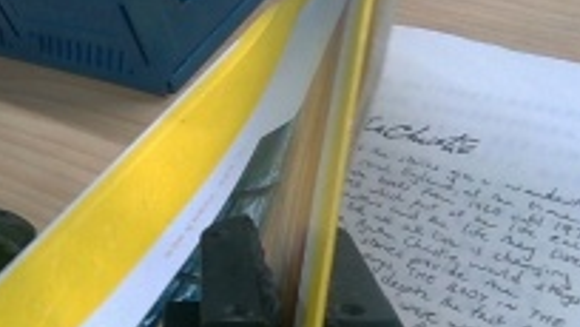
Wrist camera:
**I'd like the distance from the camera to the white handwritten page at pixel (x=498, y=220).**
approx. 16.5 cm

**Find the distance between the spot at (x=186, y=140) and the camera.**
approx. 19.5 cm

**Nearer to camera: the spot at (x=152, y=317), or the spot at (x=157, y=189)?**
the spot at (x=152, y=317)

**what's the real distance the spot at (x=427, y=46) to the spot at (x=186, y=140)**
approx. 8.8 cm

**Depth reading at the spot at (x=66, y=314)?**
approx. 15.4 cm

